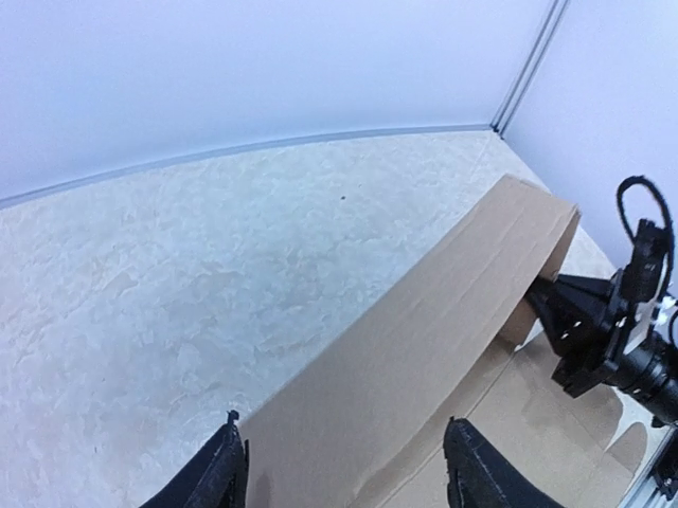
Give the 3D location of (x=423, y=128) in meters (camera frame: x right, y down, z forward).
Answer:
(0.172, -0.263, 0.737)

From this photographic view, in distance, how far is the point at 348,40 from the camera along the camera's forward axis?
516mm

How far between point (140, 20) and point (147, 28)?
0.015m

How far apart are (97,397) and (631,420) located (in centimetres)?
67.7

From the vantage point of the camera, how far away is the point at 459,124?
0.792 m

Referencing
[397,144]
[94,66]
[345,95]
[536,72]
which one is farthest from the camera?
[536,72]

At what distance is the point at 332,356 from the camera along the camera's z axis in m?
0.172

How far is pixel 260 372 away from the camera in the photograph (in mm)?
359

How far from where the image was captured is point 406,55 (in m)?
0.583

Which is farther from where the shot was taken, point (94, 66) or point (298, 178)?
point (298, 178)

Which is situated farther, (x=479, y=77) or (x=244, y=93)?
(x=479, y=77)

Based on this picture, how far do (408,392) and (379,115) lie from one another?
2.029 ft

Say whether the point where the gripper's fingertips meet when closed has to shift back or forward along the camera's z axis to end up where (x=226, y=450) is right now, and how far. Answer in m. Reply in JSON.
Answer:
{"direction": "back", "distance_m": 0.017}

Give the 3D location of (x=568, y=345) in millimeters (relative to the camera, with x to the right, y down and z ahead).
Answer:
(184, 73, 258)

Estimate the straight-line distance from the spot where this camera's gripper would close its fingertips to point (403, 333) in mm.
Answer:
88

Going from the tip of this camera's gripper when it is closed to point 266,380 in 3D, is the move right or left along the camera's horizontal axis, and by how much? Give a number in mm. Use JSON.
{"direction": "left", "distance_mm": 75}

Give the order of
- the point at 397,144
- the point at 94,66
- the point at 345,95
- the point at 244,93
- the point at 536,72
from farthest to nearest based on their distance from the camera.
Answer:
the point at 536,72 > the point at 397,144 > the point at 345,95 > the point at 244,93 > the point at 94,66

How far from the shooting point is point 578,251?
58.5 centimetres

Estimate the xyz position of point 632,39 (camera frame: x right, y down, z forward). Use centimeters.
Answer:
(55.8, -41.0, 47.3)

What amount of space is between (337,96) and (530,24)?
46.0cm

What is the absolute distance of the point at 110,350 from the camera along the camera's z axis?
0.332m

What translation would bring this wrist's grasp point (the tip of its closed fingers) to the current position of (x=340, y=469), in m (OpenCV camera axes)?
(-0.001, 0.032, 0.034)

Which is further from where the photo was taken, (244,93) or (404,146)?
(404,146)

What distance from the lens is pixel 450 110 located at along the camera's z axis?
743mm

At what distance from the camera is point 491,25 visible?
588mm

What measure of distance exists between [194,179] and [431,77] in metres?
0.471

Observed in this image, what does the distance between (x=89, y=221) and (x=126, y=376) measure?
22.9cm
